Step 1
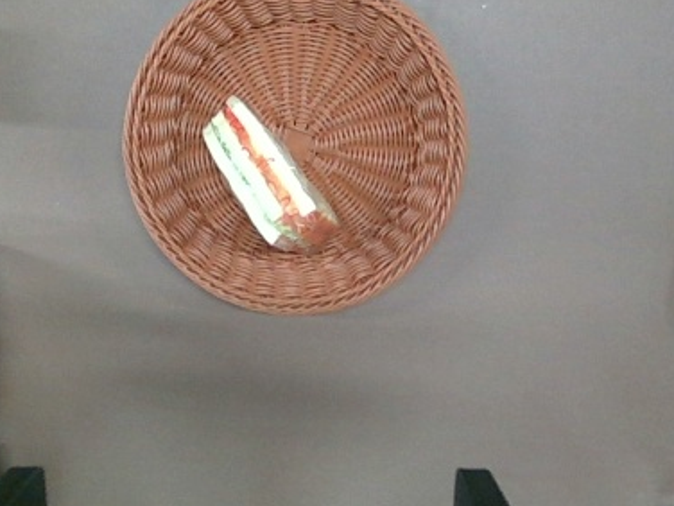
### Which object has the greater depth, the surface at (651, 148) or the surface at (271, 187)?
the surface at (651, 148)

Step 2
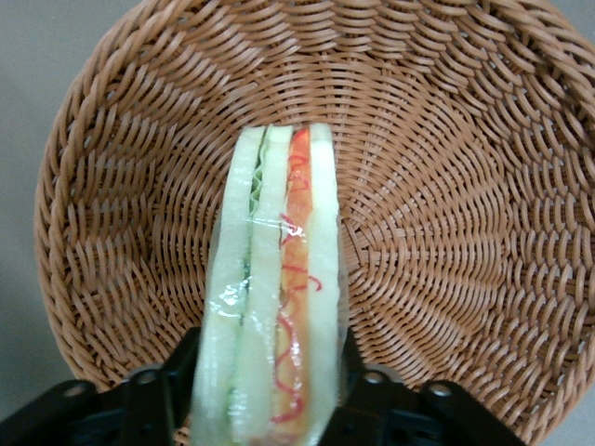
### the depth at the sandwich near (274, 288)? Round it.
~13 cm

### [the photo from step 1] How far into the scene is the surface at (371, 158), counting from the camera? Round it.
~64 cm

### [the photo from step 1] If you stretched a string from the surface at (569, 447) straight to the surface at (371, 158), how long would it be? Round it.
~36 cm

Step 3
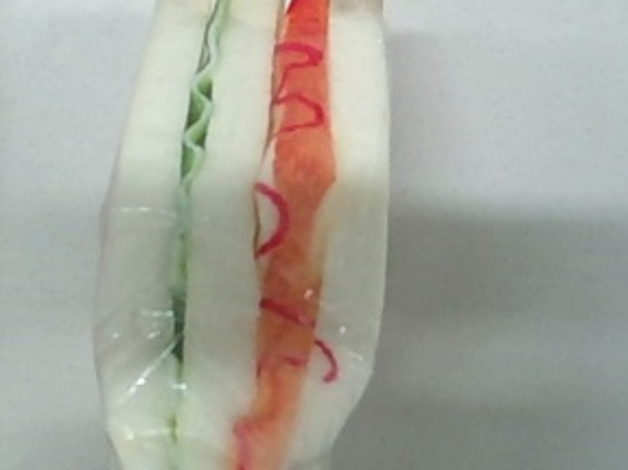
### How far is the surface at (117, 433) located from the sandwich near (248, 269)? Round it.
~3 cm

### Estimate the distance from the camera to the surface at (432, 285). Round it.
~24 cm

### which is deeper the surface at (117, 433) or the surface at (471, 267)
the surface at (471, 267)

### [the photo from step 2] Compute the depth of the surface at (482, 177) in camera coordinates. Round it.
~20 cm

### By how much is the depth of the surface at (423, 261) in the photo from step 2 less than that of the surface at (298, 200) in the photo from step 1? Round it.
32 cm

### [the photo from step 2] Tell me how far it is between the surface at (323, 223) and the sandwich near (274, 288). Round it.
~3 cm

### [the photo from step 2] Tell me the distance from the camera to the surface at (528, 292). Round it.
~21 cm

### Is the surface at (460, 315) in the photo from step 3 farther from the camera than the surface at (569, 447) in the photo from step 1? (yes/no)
no

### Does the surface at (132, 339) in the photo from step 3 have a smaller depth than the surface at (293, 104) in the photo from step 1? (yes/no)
yes

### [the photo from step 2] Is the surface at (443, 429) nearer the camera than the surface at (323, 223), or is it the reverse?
the surface at (443, 429)

